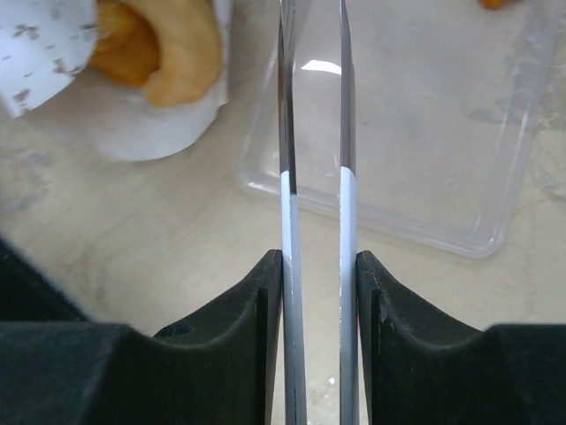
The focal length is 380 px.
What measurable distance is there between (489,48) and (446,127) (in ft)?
0.287

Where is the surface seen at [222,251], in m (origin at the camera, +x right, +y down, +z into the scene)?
(-0.055, 0.036, 0.361)

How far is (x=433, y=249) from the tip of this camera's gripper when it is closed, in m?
0.217

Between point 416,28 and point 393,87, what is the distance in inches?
2.42

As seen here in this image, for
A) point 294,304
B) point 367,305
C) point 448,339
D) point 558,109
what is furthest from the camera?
point 558,109

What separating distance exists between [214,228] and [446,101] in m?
0.246

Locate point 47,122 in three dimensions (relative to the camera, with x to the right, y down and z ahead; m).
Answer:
(-0.226, -0.086, 0.392)

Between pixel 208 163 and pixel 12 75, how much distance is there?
0.508 ft

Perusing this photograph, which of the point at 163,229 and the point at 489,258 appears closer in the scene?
the point at 489,258

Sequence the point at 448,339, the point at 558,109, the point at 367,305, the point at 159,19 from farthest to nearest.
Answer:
the point at 558,109, the point at 159,19, the point at 367,305, the point at 448,339

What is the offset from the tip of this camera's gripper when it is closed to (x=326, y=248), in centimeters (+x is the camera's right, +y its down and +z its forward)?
(2.5, 1.5, 19.6)

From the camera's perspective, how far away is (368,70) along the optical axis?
35.5 cm

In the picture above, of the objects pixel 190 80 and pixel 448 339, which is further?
pixel 190 80

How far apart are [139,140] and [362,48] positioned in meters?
0.231

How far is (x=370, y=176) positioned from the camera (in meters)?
0.345

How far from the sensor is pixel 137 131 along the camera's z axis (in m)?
0.385

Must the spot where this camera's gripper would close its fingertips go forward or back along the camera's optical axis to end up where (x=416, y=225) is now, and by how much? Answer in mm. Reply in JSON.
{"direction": "forward", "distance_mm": 185}

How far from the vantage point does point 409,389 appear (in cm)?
5.3

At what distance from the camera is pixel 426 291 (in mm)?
326

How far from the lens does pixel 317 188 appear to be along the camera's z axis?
1.155ft

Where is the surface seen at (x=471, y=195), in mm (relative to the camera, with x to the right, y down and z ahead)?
(170, -16, 328)

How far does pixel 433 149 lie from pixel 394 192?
5.4cm

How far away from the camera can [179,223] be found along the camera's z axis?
0.371 meters

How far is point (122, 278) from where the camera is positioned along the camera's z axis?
0.374m

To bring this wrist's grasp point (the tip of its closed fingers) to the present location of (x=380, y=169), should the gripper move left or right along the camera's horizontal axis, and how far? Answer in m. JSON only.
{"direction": "right", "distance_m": 0.075}

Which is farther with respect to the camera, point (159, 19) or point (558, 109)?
point (558, 109)

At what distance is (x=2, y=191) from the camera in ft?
1.326
